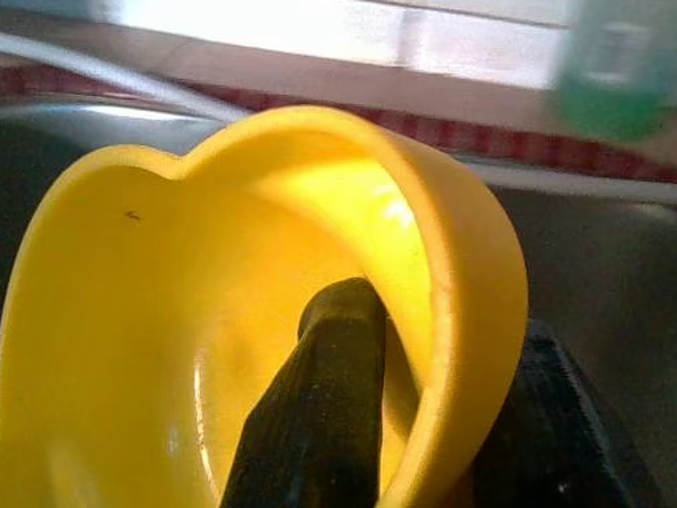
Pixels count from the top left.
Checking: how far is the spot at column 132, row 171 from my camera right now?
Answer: Somewhere near 9.6 cm.
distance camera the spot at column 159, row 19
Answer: The spot at column 159, row 19 sits about 34.6 cm away.
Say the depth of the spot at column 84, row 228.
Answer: The spot at column 84, row 228 sits about 11.6 cm away.
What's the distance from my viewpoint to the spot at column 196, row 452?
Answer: About 14.4 cm.
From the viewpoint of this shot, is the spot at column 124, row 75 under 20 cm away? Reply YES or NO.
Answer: NO
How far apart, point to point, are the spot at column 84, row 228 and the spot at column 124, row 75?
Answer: 20.1 cm
